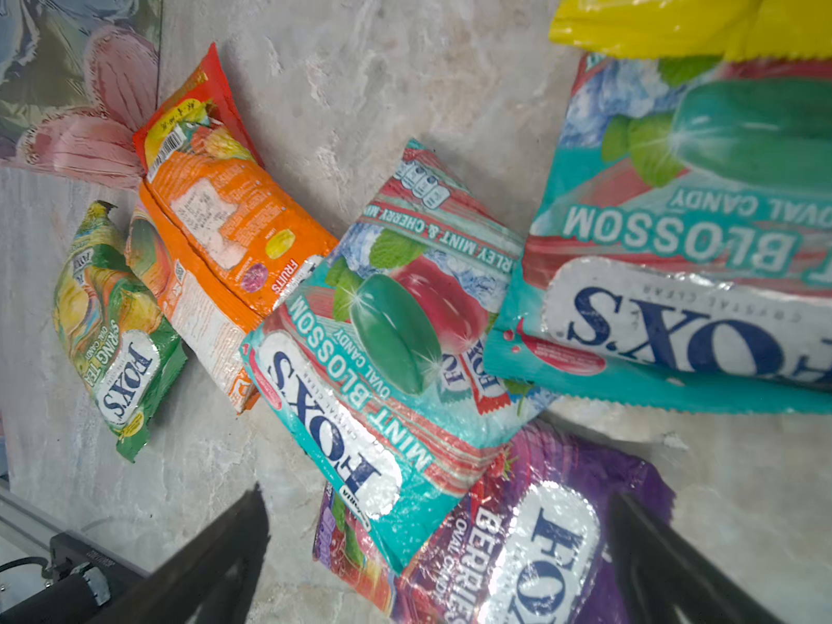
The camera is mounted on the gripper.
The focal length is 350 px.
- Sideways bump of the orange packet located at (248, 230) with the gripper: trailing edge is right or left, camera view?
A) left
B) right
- B
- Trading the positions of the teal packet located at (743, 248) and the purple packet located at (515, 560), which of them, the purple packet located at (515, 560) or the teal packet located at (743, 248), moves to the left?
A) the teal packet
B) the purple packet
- A
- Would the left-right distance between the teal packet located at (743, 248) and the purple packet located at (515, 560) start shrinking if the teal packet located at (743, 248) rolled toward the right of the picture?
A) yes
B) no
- B
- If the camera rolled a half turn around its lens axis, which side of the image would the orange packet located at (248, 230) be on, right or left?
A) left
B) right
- B
